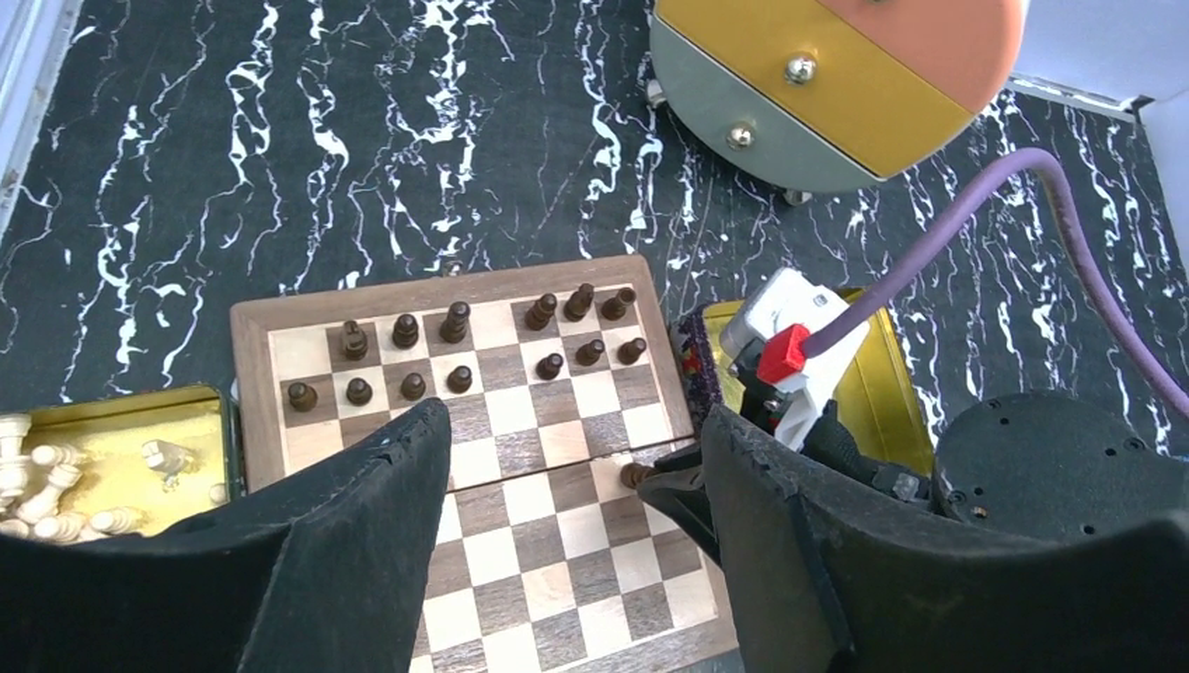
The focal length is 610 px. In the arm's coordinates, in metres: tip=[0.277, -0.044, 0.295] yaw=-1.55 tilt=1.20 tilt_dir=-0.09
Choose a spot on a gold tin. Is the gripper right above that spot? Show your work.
Gold tin: at (898, 407)
Spot straight below the gripper: (457, 490)
Gap right in the picture ≈ 0.341 m
Gap up in the picture ≈ 0.070 m
Picture right, in the arm's axes = (cos(yaw), sin(yaw)) = (cos(-1.55), sin(-1.55)) = (0.021, -1.000)
Picture up, in the arm's axes = (-sin(yaw), cos(yaw)) = (1.000, 0.021)
Move = gap right × picture right + gap up × picture up = 0.341 × (0.021, -1.000) + 0.070 × (1.000, 0.021) = (0.077, -0.340) m
Goal = tip + move = (0.277, -0.044) + (0.077, -0.340) = (0.354, -0.384) m
Distance to move = √(0.077² + (-0.340)²) = 0.349 m
Lined up (within 0.02 m)? 0.349 ≥ 0.02, so no
